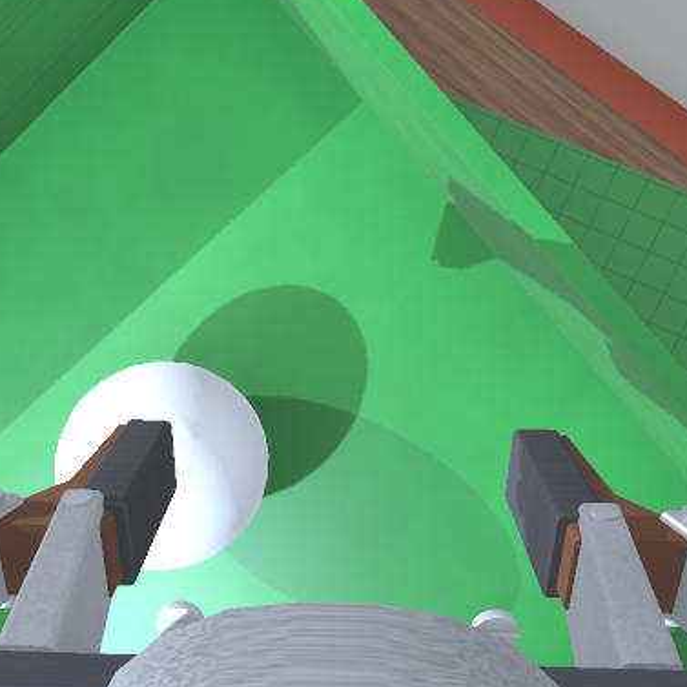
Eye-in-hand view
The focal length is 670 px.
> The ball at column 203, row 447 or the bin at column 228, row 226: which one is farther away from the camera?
the bin
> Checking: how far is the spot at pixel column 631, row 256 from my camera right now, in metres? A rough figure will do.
roughly 0.22 metres
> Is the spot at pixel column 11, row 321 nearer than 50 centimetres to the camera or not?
yes
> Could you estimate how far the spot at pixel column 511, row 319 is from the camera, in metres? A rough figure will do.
roughly 0.22 metres
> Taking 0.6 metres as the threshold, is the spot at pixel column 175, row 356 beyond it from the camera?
no
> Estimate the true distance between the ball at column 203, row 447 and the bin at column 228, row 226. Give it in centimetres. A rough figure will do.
roughly 9 centimetres
